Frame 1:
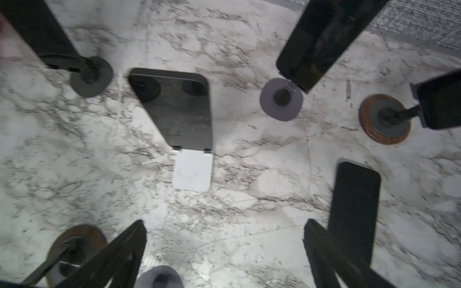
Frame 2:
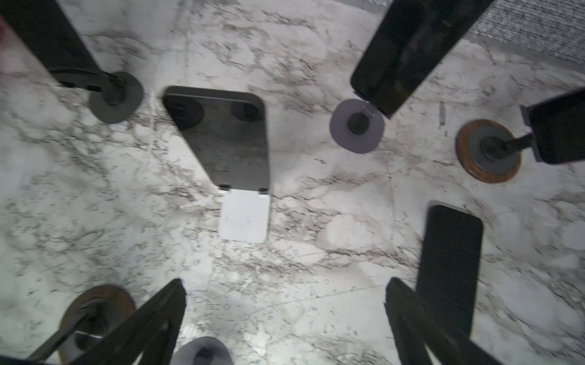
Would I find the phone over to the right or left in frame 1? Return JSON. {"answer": "right"}
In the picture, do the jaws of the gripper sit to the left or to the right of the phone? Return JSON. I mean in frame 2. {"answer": "left"}
